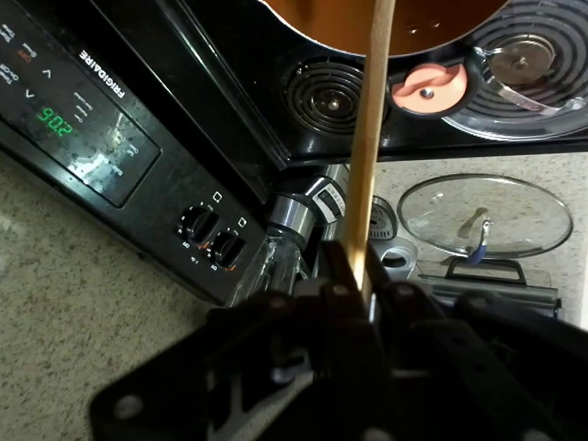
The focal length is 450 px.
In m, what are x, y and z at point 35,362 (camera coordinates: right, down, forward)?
(-0.340, 0.187, 0.569)

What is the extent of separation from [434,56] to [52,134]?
0.388 meters

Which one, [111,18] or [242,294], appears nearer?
[111,18]

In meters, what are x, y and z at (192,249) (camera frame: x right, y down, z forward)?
(-0.151, 0.043, 0.653)

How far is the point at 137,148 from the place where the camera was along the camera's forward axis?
548 millimetres

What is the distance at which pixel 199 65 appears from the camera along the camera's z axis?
0.640m

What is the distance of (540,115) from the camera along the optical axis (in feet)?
1.810

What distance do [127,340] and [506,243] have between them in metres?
0.794

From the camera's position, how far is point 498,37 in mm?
502

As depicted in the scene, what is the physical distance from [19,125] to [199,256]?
30.7cm

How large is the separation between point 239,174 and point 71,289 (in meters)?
0.315

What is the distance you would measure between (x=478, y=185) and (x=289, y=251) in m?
0.369

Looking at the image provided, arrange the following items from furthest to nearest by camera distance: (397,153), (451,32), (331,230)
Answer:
1. (331,230)
2. (397,153)
3. (451,32)

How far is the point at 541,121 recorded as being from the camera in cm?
56.1

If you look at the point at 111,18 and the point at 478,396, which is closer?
the point at 478,396

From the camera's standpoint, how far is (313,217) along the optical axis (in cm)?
90.5

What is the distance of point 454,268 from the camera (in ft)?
3.733

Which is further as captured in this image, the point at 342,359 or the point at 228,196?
the point at 228,196

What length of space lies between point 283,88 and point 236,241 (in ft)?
0.808

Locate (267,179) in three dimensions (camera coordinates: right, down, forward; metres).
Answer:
(-0.049, -0.076, 0.830)

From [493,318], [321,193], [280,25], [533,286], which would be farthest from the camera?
[533,286]

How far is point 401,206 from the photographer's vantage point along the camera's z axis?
991mm

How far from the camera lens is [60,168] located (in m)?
0.478
